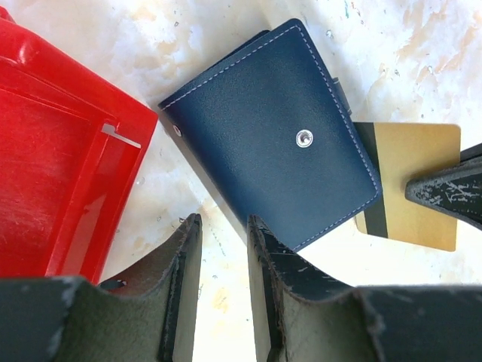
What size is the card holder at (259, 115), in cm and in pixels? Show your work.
Physical size ≈ 10.3 cm
Edge pixels: (225, 56), (340, 223)
Size in the image = √((340 − 225)² + (223 − 56)²) = 203 px
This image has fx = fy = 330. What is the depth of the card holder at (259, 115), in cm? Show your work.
Depth = focal length × physical size / size in the image = 330 × 10.3 / 203 = 16.7 cm
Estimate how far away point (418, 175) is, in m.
0.163
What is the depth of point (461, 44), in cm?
22.8
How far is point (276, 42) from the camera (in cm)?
14.9
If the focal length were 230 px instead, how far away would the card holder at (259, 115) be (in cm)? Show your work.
Depth = focal length × physical size / size in the image = 230 × 10.3 / 203 = 11.7 cm
